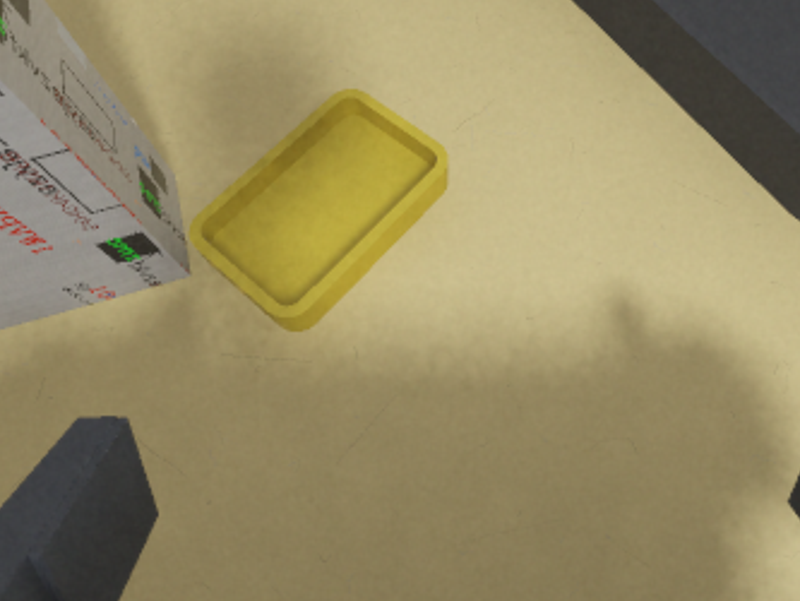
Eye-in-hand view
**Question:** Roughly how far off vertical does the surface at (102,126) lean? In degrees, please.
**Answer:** ~0°.

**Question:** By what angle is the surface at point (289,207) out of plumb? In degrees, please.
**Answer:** ~90°.

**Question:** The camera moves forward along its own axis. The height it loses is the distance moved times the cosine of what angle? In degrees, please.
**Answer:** ~23°.

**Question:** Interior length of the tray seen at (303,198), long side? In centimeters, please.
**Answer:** ~6.3 centimetres.

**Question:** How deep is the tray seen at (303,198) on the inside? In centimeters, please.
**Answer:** ~0.8 centimetres.

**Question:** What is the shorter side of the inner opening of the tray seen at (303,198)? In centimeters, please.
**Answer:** ~3.8 centimetres.

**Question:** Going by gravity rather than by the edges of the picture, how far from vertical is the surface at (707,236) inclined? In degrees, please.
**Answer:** ~90°.

